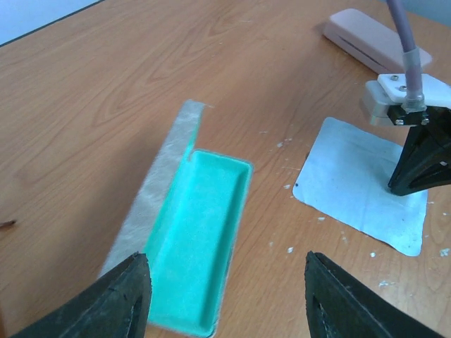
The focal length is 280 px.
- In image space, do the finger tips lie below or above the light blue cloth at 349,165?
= below
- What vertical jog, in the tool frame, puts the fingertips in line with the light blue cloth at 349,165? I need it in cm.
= 5.5 down
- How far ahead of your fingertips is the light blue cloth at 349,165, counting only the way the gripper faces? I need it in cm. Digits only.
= 21.8
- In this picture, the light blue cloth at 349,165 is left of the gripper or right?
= right
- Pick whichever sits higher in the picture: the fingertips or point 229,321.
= the fingertips
